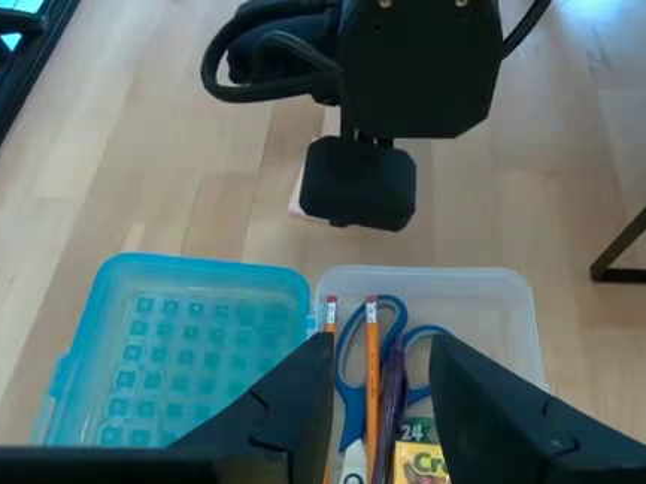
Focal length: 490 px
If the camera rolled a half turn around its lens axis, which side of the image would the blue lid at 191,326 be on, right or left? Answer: Right
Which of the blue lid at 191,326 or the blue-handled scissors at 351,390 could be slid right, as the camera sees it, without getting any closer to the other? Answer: The blue-handled scissors
